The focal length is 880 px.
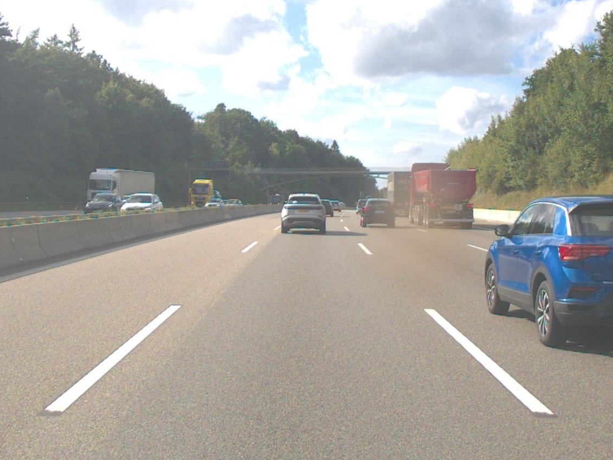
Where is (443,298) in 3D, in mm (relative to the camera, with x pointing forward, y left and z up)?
(13572, -2111, -1001)

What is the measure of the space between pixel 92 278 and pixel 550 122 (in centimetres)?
5853

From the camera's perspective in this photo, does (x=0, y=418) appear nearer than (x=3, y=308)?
Yes

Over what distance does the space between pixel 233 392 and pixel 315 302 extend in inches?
241

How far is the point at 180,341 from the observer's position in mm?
9348

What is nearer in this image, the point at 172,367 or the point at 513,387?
the point at 513,387

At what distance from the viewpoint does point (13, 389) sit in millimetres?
7037

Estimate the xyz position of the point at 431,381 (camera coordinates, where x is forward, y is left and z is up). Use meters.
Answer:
(7.42, -1.05, -1.21)

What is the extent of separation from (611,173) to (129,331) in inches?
2060

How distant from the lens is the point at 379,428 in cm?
594

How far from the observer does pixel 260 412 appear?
634 centimetres

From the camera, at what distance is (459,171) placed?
45.5 meters

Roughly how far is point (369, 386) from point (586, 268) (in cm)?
236

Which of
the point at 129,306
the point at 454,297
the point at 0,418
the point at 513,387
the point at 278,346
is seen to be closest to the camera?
the point at 0,418

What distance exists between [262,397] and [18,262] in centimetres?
1302

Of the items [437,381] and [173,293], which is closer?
[437,381]

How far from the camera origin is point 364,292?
556 inches

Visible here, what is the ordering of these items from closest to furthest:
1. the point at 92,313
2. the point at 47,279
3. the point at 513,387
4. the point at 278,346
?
the point at 513,387 → the point at 278,346 → the point at 92,313 → the point at 47,279

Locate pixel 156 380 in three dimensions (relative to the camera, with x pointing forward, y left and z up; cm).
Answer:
(741, 125, -119)

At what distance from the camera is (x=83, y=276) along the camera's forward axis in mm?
16687

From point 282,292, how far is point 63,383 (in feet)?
23.9

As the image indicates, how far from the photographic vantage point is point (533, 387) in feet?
23.9

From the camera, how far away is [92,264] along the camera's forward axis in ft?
64.1
